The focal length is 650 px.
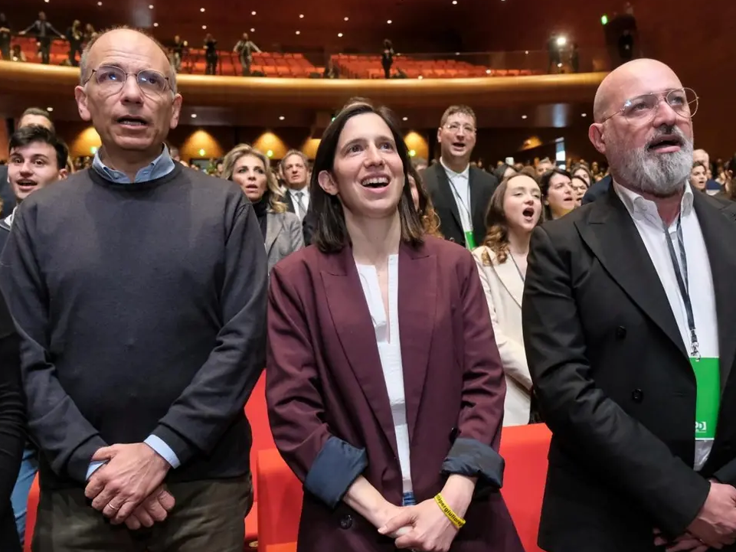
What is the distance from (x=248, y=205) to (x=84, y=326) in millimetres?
505

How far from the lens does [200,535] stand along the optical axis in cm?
153

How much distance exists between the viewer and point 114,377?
1.51m

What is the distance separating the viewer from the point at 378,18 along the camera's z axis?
54.8 feet

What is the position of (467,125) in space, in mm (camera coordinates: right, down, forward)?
(663, -999, 4305)

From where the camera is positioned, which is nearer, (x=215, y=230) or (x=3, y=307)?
(x=3, y=307)

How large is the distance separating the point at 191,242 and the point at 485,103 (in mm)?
13332

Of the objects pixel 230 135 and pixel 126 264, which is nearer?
pixel 126 264

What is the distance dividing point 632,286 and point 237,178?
9.25 ft

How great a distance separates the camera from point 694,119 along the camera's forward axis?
39.3 ft

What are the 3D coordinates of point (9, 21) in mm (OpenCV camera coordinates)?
(-8141, -5796, 15023)

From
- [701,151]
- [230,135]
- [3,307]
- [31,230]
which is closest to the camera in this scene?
[3,307]

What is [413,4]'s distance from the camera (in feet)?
52.9

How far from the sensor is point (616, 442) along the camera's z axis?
138 cm

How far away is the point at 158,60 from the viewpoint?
5.50 feet

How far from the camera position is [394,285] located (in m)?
1.59

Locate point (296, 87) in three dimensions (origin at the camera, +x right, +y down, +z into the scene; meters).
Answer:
(-1.52, -3.99, 13.82)

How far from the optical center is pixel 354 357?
1476 millimetres

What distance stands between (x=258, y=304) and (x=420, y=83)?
1278cm

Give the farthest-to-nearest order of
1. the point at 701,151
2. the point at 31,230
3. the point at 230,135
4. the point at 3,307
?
the point at 230,135, the point at 701,151, the point at 31,230, the point at 3,307

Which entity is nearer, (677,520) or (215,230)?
(677,520)

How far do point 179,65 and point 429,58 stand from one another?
5.34 meters

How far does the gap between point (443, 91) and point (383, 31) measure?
471cm
